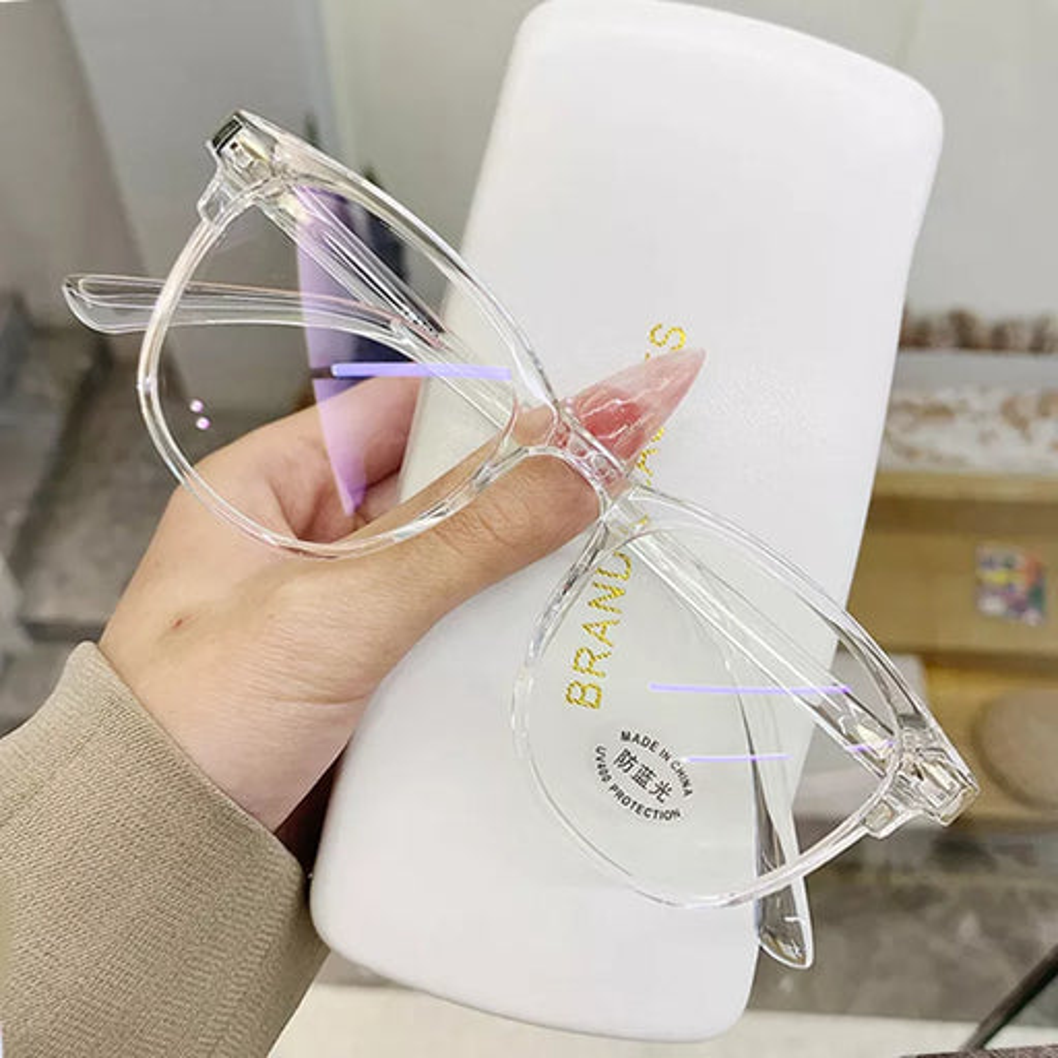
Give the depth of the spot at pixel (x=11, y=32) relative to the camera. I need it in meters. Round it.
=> 0.31 meters
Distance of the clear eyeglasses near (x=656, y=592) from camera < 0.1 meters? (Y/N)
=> N
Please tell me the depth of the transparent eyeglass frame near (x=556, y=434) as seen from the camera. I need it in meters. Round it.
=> 0.23 meters
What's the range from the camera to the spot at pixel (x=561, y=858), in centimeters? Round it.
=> 23 centimeters
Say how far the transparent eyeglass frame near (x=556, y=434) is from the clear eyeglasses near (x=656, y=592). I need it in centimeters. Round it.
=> 3 centimeters
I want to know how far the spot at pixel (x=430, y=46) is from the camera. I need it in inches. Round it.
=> 12 inches
